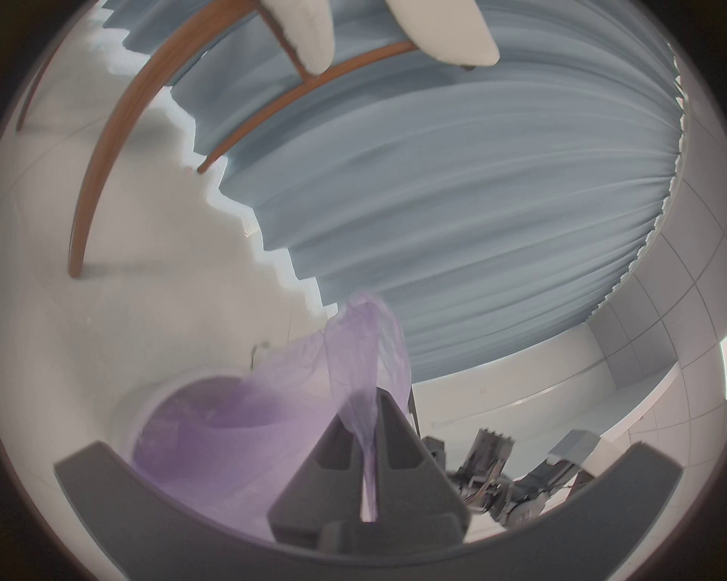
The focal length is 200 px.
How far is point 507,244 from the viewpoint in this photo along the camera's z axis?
0.68 meters

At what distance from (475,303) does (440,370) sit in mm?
1393

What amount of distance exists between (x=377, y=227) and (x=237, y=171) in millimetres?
466

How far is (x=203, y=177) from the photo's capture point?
410mm

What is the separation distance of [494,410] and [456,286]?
2.10m

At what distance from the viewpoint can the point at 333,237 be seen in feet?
2.25

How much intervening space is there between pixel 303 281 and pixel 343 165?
20.16 inches

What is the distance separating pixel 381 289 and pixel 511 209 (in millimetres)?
583

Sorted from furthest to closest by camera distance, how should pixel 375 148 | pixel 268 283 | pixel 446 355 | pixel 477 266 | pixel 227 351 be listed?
pixel 446 355, pixel 477 266, pixel 268 283, pixel 375 148, pixel 227 351

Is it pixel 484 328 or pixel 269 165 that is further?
pixel 484 328

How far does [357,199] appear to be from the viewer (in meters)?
0.52

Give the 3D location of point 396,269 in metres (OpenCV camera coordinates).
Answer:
(0.135, -0.092, 0.802)

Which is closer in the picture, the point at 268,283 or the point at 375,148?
the point at 375,148

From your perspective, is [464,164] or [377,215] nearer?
[464,164]

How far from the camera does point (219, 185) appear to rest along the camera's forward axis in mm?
449

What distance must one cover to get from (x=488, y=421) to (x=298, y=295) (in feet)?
8.47

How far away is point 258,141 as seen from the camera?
0.40 m

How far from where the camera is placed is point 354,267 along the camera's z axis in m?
0.84

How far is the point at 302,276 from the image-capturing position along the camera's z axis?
74.7cm

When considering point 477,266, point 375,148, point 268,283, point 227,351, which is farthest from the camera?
point 477,266

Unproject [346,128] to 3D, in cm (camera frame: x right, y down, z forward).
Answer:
(-4.0, -39.1, 38.3)

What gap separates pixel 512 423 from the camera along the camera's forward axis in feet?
5.56

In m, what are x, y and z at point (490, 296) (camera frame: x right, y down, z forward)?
(0.717, 0.026, 0.991)
